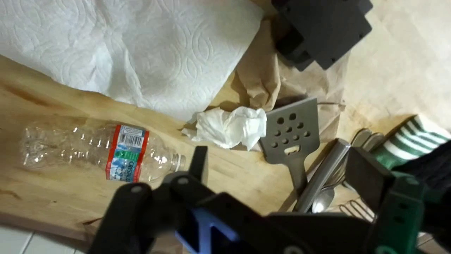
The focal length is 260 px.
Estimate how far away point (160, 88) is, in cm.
30.8
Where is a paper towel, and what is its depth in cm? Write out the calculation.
Location: (141, 53)
Edges: (13, 60), (239, 60)
Apparent size = 239 - 13 = 226 px
Actual size ≈ 24.2 cm
Distance from the camera = focal length × actual size / apparent size = 260 × 24.2 / 226 = 27.8 cm
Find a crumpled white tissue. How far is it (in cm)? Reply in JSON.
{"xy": [230, 127], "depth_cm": 32.8}
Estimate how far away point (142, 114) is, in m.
0.336
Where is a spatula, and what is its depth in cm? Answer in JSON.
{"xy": [289, 132], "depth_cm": 37.3}
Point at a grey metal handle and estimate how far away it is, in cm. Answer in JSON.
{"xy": [324, 173], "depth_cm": 42.7}
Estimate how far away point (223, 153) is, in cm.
39.8
